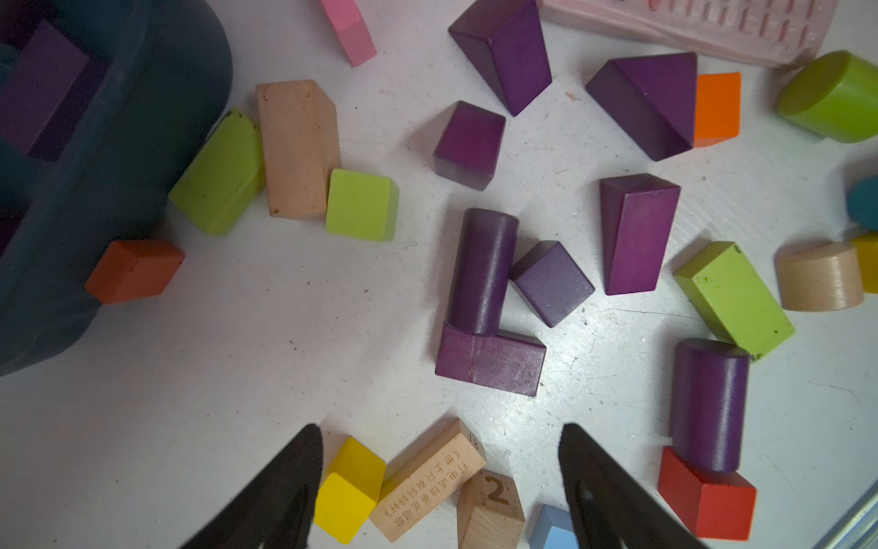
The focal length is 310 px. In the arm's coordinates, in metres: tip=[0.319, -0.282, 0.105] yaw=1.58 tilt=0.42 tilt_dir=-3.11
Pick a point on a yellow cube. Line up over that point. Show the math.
Yellow cube: pixel (350, 489)
Going straight down, the gripper lands at: (442, 360)
Error right in the image ≈ -0.049 m
Error up in the image ≈ -0.060 m
Image right, in the arm's axes = (cos(yaw), sin(yaw)) = (cos(1.58), sin(1.58)) = (-0.009, 1.000)
Image up, in the arm's axes = (-sin(yaw), cos(yaw)) = (-1.000, -0.009)
Move = error right × image right + error up × image up = -0.049 × (-0.009, 1.000) + (-0.060) × (-1.000, -0.009) = (0.060, -0.048) m
Target = tip + move = (0.319, -0.282) + (0.060, -0.048) = (0.379, -0.330) m
Distance to move = √(0.060² + (-0.048)²) = 0.077 m
Lined up before the move (within 0.02 m)? 0.077 ≥ 0.02, so no
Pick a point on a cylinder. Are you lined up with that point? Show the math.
Cylinder: pixel (484, 270)
Going straight down, the gripper lands at: (442, 360)
Error right in the image ≈ 0.021 m
Error up in the image ≈ 0.048 m
Image right, in the arm's axes = (cos(yaw), sin(yaw)) = (cos(1.58), sin(1.58)) = (-0.009, 1.000)
Image up, in the arm's axes = (-sin(yaw), cos(yaw)) = (-1.000, -0.009)
Move = error right × image right + error up × image up = 0.021 × (-0.009, 1.000) + 0.048 × (-1.000, -0.009) = (-0.048, 0.021) m
Target = tip + move = (0.319, -0.282) + (-0.048, 0.021) = (0.271, -0.261) m
Distance to move = √((-0.048)² + 0.021²) = 0.052 m
Lined up (within 0.02 m)? 0.052 ≥ 0.02, so no
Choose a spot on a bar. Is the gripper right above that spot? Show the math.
Bar: pixel (489, 363)
Going straight down, the gripper lands at: (442, 360)
Error right in the image ≈ 0.026 m
Error up in the image ≈ -0.001 m
Image right, in the arm's axes = (cos(yaw), sin(yaw)) = (cos(1.58), sin(1.58)) = (-0.009, 1.000)
Image up, in the arm's axes = (-sin(yaw), cos(yaw)) = (-1.000, -0.009)
Move = error right × image right + error up × image up = 0.026 × (-0.009, 1.000) + (-0.001) × (-1.000, -0.009) = (0.001, 0.026) m
Target = tip + move = (0.319, -0.282) + (0.001, 0.026) = (0.320, -0.256) m
Distance to move = √(0.001² + 0.026²) = 0.026 m
Lined up (within 0.02 m)? 0.026 ≥ 0.02, so no
